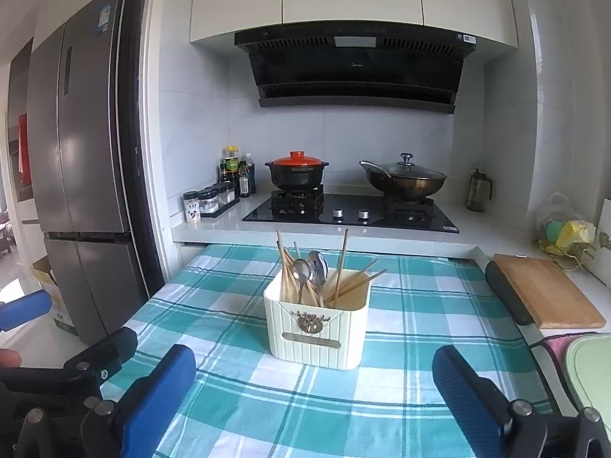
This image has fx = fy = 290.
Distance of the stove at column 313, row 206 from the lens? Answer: 109.6 cm
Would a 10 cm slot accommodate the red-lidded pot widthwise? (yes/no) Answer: No
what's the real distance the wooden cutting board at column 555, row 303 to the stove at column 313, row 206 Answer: 88.1 cm
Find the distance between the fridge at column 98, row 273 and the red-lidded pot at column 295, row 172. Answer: 100.4 cm
